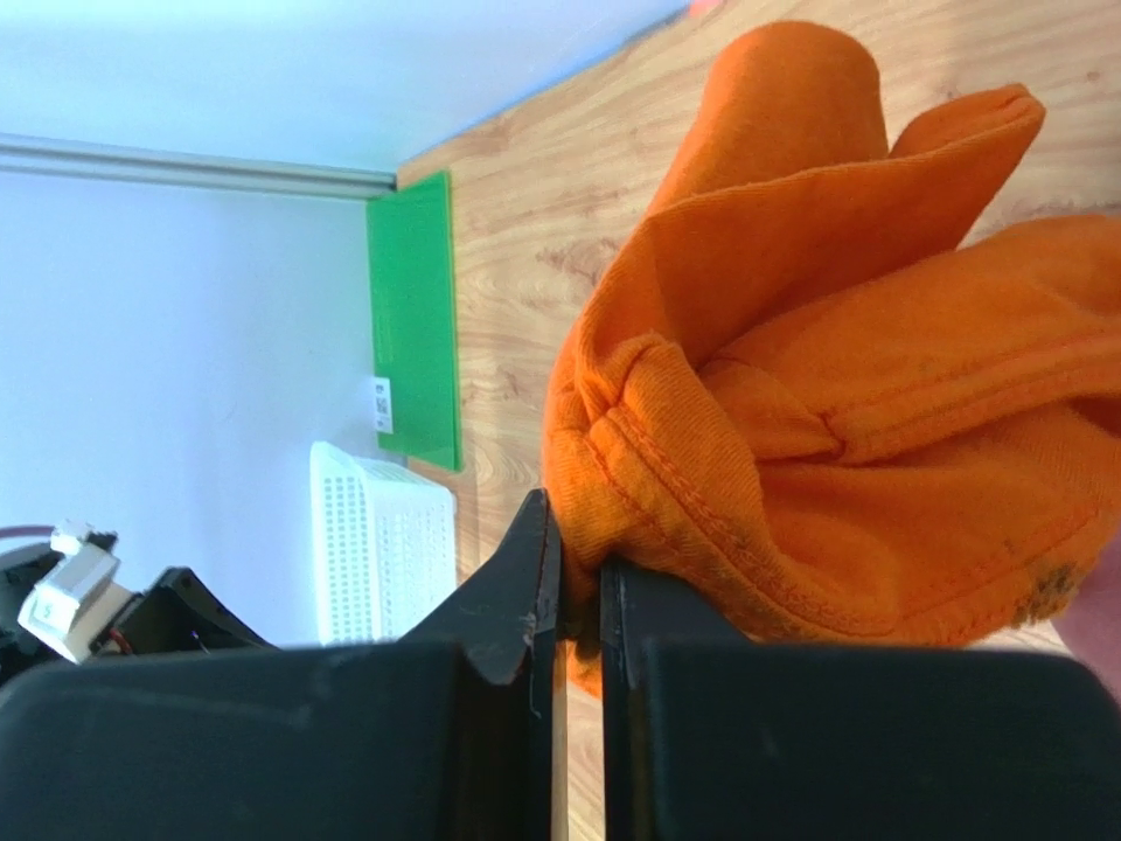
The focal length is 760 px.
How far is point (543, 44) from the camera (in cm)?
53.0
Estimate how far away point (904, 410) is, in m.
0.13
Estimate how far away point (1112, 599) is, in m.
0.24
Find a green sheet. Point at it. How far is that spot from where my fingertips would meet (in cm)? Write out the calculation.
Where the fingertips would meet: at (588, 505), depth ≈ 14.9 cm
Green sheet: at (417, 315), depth ≈ 86.2 cm
Forward = object depth − fingertip depth = 86.2 − 14.9 = 71.3 cm
Right of the fingertips ≈ -19.9 cm
Down from the fingertips ≈ -13.4 cm
Total distance = √(forward² + right² + down²) = √(71.3² + (-19.9)² + (-13.4)²) = 75.2 cm
